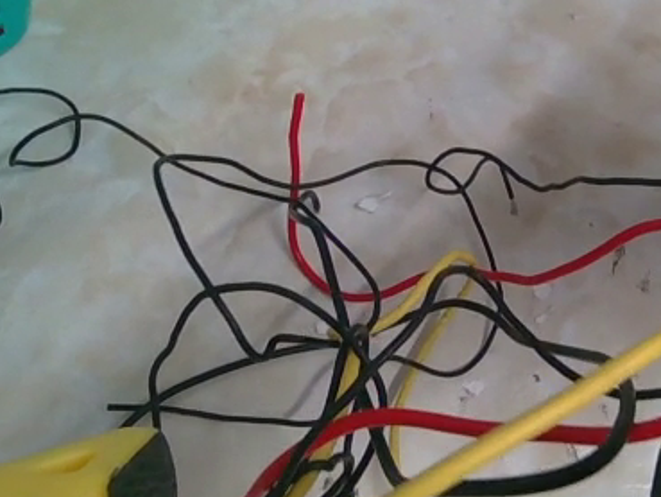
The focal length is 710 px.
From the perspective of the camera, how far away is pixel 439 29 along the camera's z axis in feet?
1.028

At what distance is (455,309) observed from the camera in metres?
0.252

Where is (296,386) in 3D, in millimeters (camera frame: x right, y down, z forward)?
(-10, 45, 235)

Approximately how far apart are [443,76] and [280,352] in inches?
5.60

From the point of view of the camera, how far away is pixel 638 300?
0.262m

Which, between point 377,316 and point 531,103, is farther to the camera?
point 531,103

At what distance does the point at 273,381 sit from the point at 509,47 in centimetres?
18.6

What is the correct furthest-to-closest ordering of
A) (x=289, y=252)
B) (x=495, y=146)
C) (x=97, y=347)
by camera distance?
(x=495, y=146) → (x=289, y=252) → (x=97, y=347)

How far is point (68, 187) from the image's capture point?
25.8cm

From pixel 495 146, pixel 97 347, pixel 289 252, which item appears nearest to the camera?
pixel 97 347

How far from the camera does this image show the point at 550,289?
0.260m

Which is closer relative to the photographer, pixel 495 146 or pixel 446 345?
pixel 446 345

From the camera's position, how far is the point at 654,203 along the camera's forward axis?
0.284 metres

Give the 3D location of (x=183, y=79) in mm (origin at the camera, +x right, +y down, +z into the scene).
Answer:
(-58, -67, 284)

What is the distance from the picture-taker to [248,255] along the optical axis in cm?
25.4

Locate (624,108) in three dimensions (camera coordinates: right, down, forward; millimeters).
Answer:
(133, -63, 305)

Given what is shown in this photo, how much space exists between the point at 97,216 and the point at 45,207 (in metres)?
0.018

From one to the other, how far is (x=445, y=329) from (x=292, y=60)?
5.12 inches

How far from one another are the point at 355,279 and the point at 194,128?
8.6 cm

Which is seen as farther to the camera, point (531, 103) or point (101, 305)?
point (531, 103)

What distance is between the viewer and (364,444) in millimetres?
228

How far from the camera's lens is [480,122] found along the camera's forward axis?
292 millimetres

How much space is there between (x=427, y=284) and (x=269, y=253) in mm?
58
